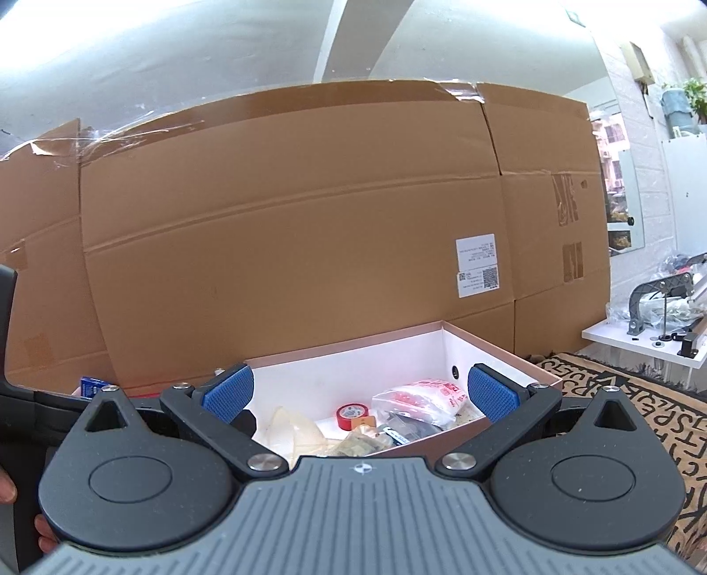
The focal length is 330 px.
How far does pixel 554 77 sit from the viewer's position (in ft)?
5.753

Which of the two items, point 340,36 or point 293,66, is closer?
point 340,36

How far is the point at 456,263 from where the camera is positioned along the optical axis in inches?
19.59

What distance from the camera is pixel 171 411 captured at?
0.069m

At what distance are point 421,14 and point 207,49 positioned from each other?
41.12 inches

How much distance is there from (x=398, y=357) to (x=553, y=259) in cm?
35.1

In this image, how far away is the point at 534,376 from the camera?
11.31 inches

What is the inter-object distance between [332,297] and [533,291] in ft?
1.183

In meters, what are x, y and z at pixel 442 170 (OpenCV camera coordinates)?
(0.121, -0.177, 0.474)

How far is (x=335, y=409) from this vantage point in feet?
1.567

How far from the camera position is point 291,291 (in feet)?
1.467

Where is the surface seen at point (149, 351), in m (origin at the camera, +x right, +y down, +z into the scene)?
(-0.316, 0.096, 0.410)

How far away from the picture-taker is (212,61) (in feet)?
3.872

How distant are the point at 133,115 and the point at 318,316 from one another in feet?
4.968

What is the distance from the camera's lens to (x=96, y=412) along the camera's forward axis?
6.1 cm

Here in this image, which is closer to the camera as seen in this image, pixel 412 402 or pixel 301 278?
pixel 412 402

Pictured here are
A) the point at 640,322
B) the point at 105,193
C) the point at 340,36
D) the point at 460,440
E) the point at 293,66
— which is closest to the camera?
the point at 460,440

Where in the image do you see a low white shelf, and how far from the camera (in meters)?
(641, 345), 0.448 meters

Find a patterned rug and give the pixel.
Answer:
[654, 407]
